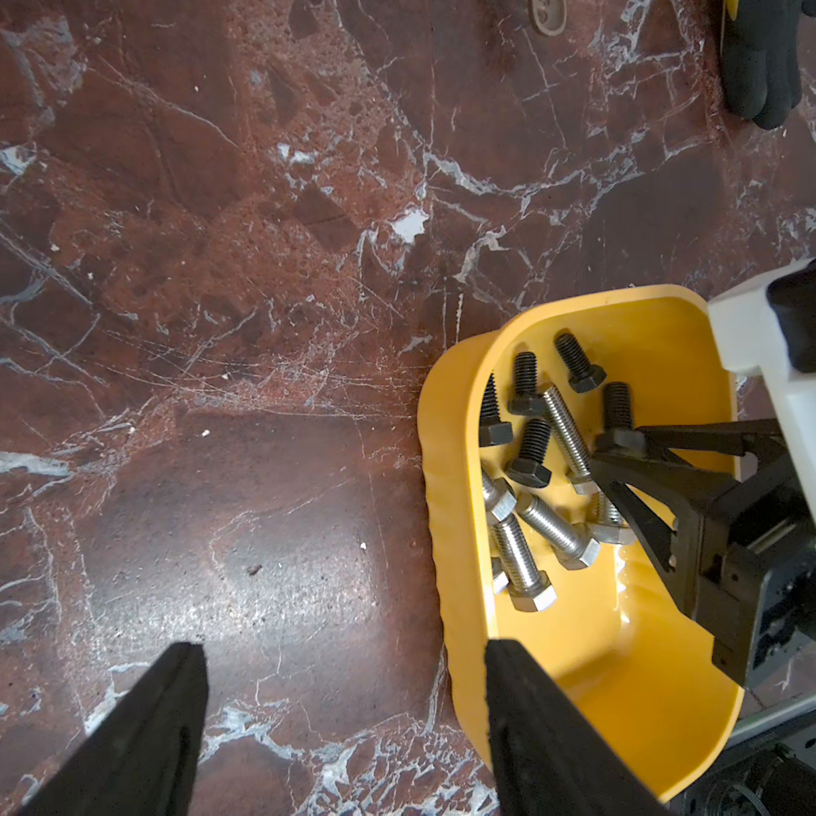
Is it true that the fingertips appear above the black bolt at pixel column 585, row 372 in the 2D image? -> no
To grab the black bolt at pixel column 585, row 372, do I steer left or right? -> right
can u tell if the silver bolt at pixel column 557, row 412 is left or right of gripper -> right
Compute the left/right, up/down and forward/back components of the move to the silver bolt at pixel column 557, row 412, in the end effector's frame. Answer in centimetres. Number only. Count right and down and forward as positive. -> [12.1, 3.2, 16.8]
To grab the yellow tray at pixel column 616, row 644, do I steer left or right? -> right
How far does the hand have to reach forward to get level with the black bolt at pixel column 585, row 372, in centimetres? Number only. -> 18.3
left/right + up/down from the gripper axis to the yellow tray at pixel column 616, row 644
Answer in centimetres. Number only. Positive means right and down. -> [17.8, 17.7]
